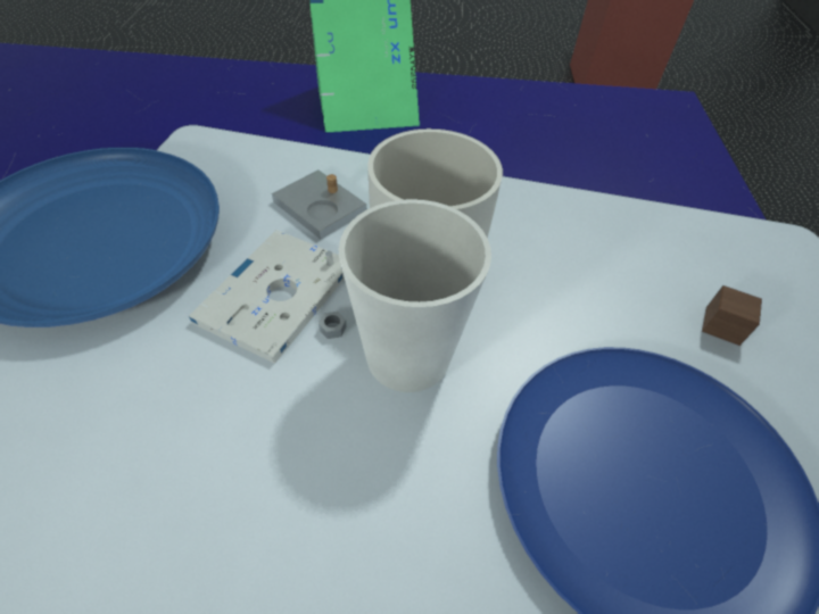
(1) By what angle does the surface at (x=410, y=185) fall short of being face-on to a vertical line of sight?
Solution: 88°
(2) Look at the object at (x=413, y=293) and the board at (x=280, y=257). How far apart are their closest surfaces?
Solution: 4.4 centimetres
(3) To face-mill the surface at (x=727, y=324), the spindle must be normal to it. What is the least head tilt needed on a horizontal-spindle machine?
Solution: 0°
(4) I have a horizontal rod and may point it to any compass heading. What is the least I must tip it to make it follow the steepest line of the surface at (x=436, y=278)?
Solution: 83°
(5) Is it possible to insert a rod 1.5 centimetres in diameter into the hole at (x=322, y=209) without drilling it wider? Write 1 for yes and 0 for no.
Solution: 1
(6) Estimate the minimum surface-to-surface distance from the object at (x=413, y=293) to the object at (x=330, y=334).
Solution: 1.9 centimetres
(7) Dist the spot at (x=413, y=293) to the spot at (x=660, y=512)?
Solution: 18.6 centimetres
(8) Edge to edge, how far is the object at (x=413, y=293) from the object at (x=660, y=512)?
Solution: 4.3 centimetres
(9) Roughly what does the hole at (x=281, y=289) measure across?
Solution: 2.1 centimetres
